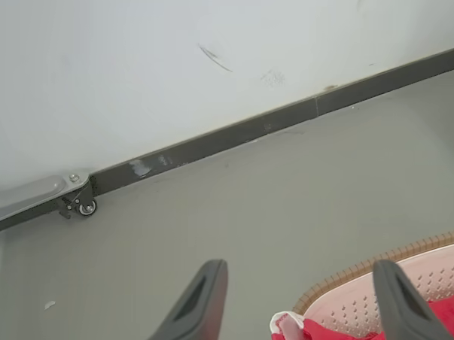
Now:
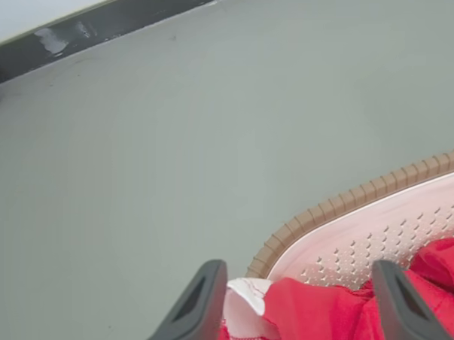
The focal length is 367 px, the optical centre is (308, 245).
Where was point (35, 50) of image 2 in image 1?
[127, 173]
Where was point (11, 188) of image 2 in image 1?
[105, 271]
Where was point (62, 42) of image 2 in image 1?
[147, 168]
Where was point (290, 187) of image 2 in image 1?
[312, 270]
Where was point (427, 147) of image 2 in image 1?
[411, 240]
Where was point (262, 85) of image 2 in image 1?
[291, 198]
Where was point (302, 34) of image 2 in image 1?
[319, 163]
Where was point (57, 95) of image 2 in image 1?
[141, 205]
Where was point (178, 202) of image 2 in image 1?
[230, 281]
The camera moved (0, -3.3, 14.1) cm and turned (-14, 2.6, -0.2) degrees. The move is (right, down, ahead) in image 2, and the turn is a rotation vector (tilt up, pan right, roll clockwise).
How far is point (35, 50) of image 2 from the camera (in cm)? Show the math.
Same point in image 1: (127, 173)
Lens distortion: too large to triangulate
Depth: about 49.1 cm
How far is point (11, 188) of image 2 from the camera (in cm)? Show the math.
Same point in image 1: (105, 271)
Lens distortion: too large to triangulate
Depth: about 43.7 cm
